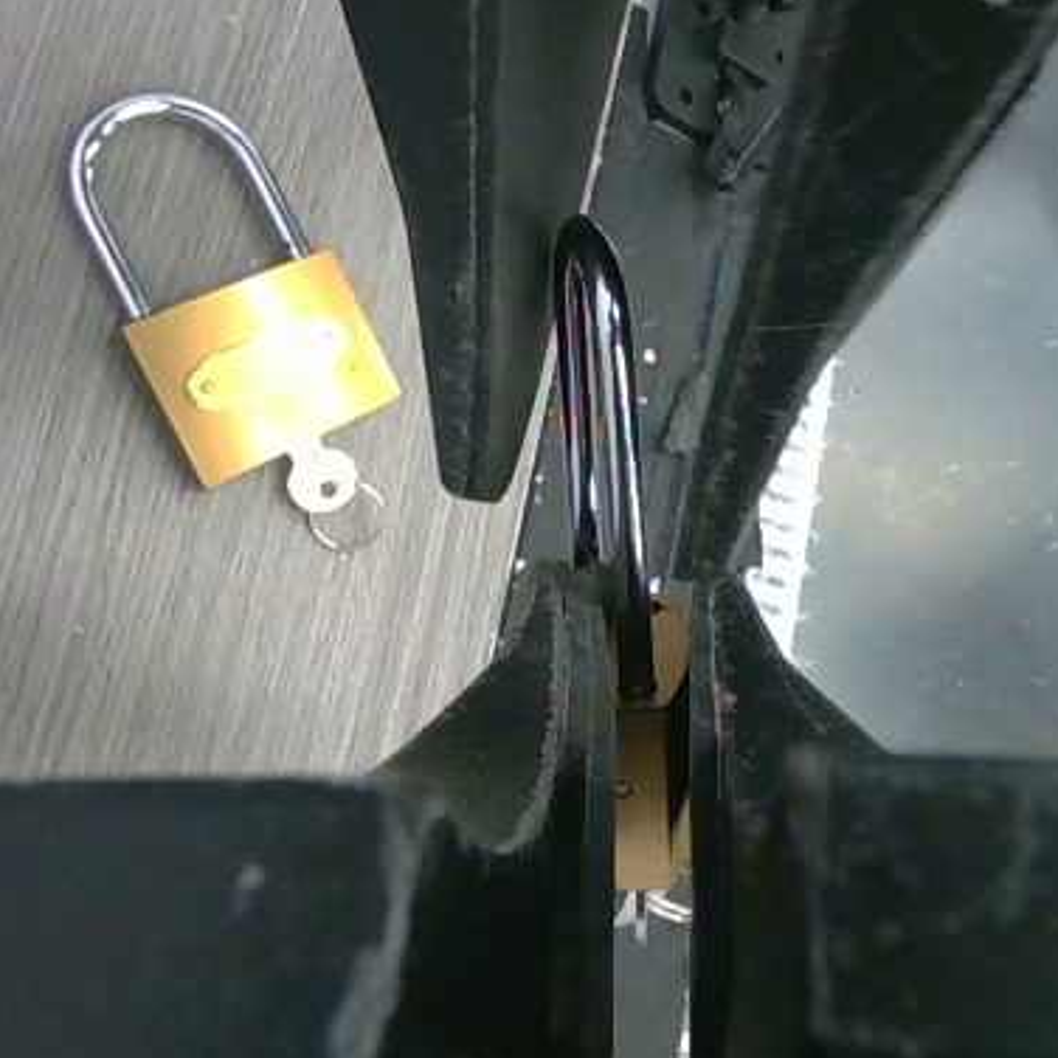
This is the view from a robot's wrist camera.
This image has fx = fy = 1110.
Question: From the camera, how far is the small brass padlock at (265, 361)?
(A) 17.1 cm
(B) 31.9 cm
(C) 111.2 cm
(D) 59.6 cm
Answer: (B)

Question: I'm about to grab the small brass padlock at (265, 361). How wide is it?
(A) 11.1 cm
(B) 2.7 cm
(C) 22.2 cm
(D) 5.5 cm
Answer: (D)

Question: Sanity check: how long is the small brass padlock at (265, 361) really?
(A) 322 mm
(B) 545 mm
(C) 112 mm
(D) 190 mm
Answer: (C)

